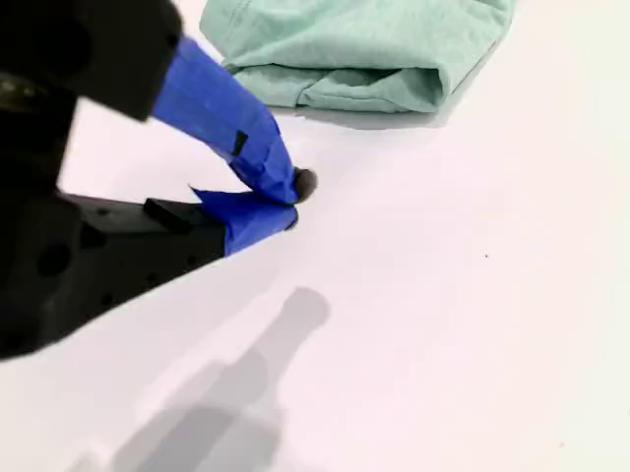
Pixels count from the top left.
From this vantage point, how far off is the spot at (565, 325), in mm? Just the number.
117
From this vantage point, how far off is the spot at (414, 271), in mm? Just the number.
146
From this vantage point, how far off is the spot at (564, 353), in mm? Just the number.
113
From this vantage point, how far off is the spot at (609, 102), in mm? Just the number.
165
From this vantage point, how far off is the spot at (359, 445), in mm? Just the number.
116
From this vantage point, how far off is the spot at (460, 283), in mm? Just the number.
137
